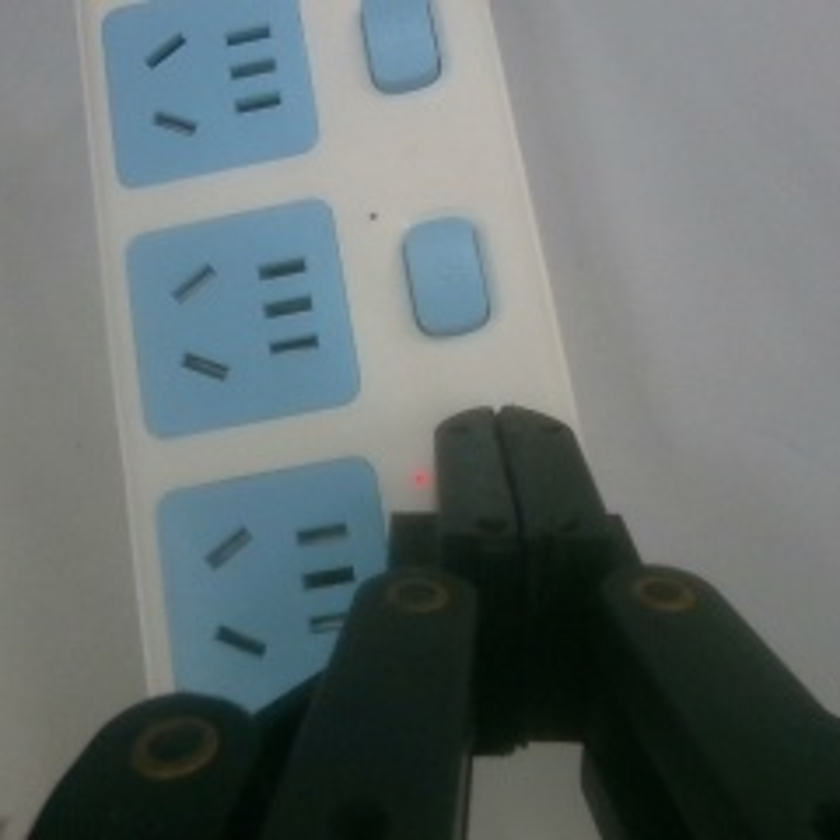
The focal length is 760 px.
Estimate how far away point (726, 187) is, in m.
0.147
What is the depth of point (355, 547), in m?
0.112
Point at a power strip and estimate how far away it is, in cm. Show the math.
Position in the image: (218, 316)
Opposite edges: (114, 361), (556, 311)
Size in pixels = √((556 − 114)² + (361 − 311)²) = 445 px
Actual size ≈ 7.0 cm
Distance from the camera = focal length × actual size / size in pixels = 760 × 7.0 / 445 = 12.0 cm
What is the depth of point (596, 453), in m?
0.141
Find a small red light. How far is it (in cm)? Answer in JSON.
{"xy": [421, 481], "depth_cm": 11.3}
